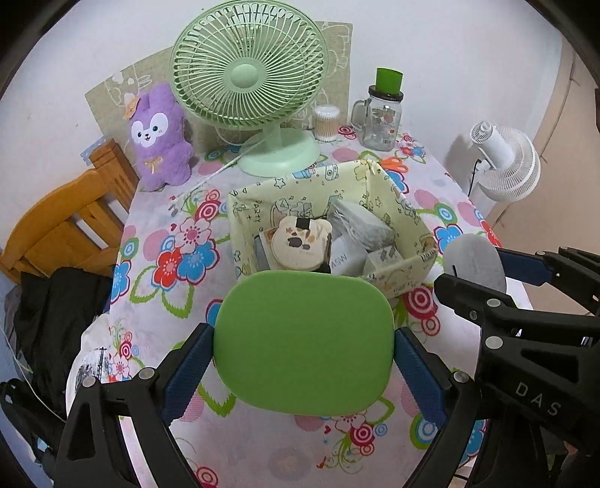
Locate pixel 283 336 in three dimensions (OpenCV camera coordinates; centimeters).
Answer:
(-0.9, 3.5, 10.7)

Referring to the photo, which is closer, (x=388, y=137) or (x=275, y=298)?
(x=275, y=298)

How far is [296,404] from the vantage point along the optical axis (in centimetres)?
9.6

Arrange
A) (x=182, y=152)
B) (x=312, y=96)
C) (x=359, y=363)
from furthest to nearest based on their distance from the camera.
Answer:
1. (x=182, y=152)
2. (x=312, y=96)
3. (x=359, y=363)

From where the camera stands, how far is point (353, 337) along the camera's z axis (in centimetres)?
10.6

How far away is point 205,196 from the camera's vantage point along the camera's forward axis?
0.405 m

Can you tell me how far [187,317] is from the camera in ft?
0.935

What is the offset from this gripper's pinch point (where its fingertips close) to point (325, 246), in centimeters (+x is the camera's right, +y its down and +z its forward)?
(2.8, -5.4, 15.1)

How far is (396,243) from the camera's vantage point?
280mm

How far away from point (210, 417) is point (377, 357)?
0.236 meters

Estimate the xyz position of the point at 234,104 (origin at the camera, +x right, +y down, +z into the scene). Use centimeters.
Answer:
(-9.3, -21.6, 25.3)

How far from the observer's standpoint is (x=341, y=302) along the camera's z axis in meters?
0.112

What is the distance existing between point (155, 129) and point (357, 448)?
605 millimetres

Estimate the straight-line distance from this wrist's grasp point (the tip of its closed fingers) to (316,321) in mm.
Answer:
24

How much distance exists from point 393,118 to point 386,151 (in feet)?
0.284

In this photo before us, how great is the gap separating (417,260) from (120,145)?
0.645 metres

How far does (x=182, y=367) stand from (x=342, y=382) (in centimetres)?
7.2

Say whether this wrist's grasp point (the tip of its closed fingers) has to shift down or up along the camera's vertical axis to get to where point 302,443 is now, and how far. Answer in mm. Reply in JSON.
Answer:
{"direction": "down", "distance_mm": 171}

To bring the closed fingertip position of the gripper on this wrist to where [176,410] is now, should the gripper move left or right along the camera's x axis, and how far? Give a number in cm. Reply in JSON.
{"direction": "left", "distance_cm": 4.7}

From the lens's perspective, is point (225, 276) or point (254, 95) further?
point (225, 276)

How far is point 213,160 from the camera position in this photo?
466mm

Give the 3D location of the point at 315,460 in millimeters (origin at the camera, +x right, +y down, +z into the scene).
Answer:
(15, 227, 191)

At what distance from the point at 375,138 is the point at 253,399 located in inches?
19.96

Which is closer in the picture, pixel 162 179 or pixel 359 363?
pixel 359 363

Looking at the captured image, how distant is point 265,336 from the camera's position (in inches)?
4.21

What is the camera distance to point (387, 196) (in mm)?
271

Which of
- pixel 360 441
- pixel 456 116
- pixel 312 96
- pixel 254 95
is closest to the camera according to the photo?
pixel 360 441
